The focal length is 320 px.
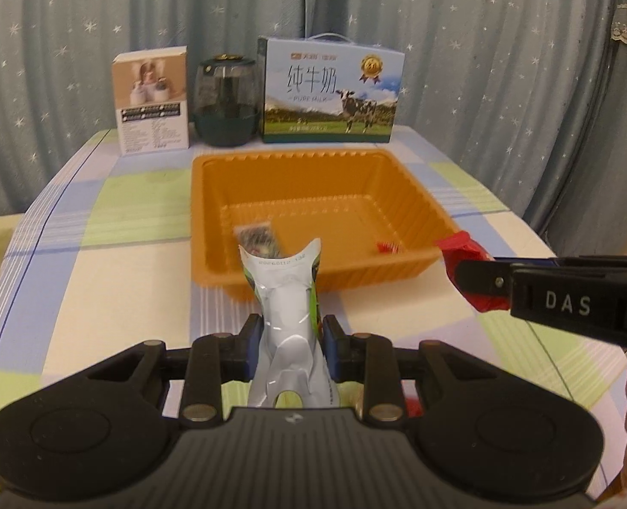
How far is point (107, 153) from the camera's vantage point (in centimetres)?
50.5

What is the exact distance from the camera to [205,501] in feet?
0.120

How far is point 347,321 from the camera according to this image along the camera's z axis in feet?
0.990

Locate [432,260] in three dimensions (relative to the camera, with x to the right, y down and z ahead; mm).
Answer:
(129, 7, 329)

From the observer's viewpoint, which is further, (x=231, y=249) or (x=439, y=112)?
(x=439, y=112)

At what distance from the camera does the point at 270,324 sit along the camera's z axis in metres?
0.147

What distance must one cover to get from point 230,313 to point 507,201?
1.266 meters

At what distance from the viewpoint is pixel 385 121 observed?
24.43 inches

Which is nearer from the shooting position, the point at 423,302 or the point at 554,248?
the point at 423,302

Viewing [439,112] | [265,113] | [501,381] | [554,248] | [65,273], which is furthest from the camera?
[554,248]

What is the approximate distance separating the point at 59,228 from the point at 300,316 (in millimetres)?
394

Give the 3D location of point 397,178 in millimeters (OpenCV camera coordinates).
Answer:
(114, -101, 413)

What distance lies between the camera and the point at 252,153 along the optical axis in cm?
39.0

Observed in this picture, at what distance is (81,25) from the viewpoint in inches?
17.50

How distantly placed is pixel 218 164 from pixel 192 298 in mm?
175

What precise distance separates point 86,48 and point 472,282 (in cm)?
87.0

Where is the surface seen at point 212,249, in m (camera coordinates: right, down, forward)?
(-0.094, -0.004, 0.288)

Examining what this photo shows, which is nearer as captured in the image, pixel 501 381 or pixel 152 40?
pixel 501 381

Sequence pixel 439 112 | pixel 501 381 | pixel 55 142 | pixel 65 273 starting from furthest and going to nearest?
pixel 439 112 > pixel 55 142 > pixel 65 273 > pixel 501 381

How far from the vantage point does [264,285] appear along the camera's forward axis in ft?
0.535

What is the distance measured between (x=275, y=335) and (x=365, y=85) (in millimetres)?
566

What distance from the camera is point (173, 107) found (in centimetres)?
48.2

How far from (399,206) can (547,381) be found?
29.0 centimetres
